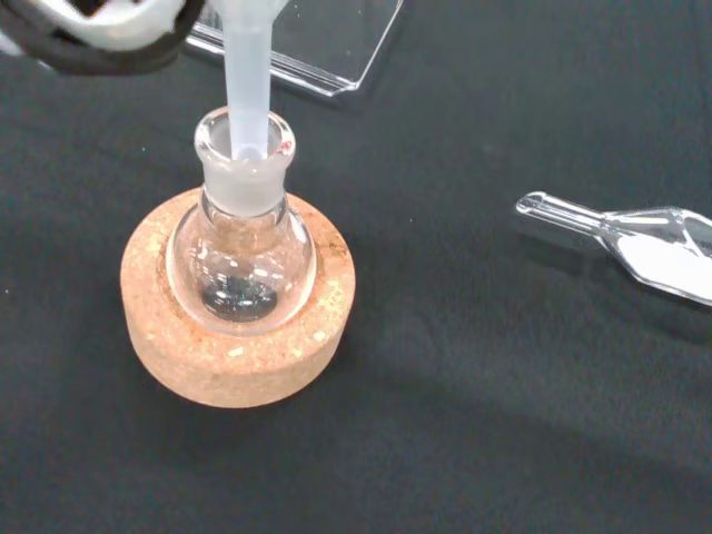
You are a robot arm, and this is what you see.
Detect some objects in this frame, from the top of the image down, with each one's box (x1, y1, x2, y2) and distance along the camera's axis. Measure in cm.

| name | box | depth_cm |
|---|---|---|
| clear plastic tray | [188, 0, 404, 97] | 35.4 |
| glass round-bottom flask | [167, 108, 316, 336] | 21.3 |
| glass weighing funnel | [516, 191, 712, 306] | 30.2 |

